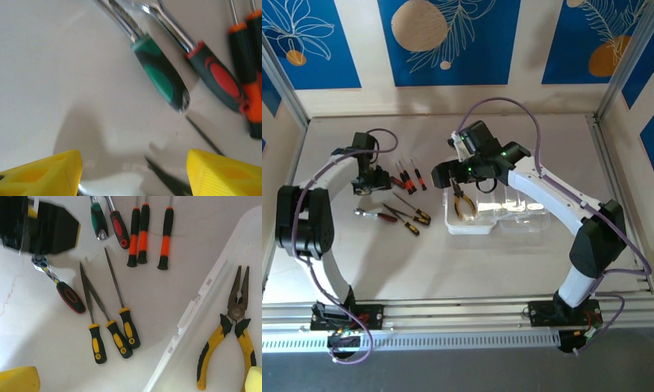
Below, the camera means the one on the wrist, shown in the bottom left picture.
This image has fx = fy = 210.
Q1. From fingertips to the case located at <193, 311>, what's the distance? A rough figure will do.
A1. About 13 cm

